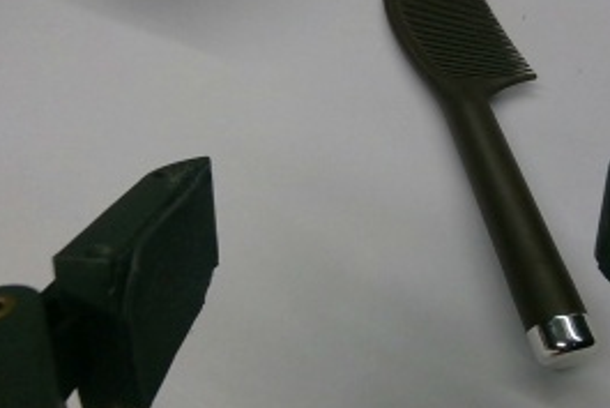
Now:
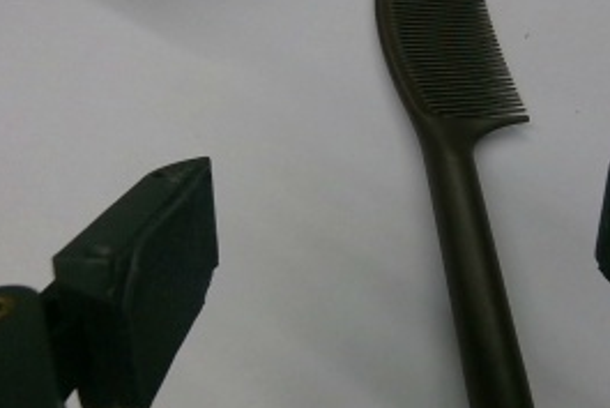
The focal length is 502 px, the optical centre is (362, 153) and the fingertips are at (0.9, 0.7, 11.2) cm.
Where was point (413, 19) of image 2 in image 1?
[419, 10]
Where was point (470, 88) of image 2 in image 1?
[479, 57]
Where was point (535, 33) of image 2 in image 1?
[531, 15]
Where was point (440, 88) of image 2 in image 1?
[452, 58]
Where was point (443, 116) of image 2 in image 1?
[457, 78]
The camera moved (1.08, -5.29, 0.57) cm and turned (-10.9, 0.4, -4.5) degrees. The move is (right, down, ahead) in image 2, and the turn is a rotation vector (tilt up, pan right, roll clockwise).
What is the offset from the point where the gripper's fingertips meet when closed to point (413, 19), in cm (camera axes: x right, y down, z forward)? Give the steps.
Match in image 1: (419, 10)
Lens distortion: small
With the camera's turn undone = (419, 10) rotated by (10.9, -0.4, 4.5) degrees = (435, -95)
Parallax in y = -95 − 19 = -114 px
Pixels from centre = -95 − 153 = -248 px
Depth = (focal length × move down − pixels from centre × move ahead) ÷ parallax = (502 × (-5.29) − (-248) × 0.57) ÷ (-114) = (-2655.58 − (-141.36)) ÷ (-114) = -2514.22 ÷ (-114) = 22.1 cm
Right of the camera = (x − centre x) × depth ÷ focal length = (413 − 362) × 22.1 ÷ 502 = 2.2 cm
Down from the camera = (y − centre y) × depth ÷ focal length = (19 − 153) × 22.1 ÷ 502 = -5.9 cm
Offset = (right, down, depth) − fingertips = (2.2, -5.9, 22.1) − (0.9, 0.7, 11.2) = (1.3, -6.6, 10.9) cm
Between the fingers? no
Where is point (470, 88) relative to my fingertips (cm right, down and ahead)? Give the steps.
Match in image 1: (479, 57)
Lens distortion: small
With the camera's turn undone = (479, 57) rotated by (10.9, -0.4, 4.5) degrees = (493, -37)
Parallax in y = -37 − 88 = -125 px
Pixels from centre = -37 − 153 = -190 px
Depth = (focal length × move down − pixels from centre × move ahead) ÷ parallax = (502 × (-5.29) − (-190) × 0.57) ÷ (-125) = (-2655.58 − (-108.3)) ÷ (-125) = -2547.28 ÷ (-125) = 20.4 cm
Right of the camera = (x − centre x) × depth ÷ focal length = (470 − 362) × 20.4 ÷ 502 = 4.4 cm
Down from the camera = (y − centre y) × depth ÷ focal length = (88 − 153) × 20.4 ÷ 502 = -2.6 cm
Offset = (right, down, depth) − fingertips = (4.4, -2.6, 20.4) − (0.9, 0.7, 11.2) = (3.5, -3.3, 9.2) cm
Between the fingers? no
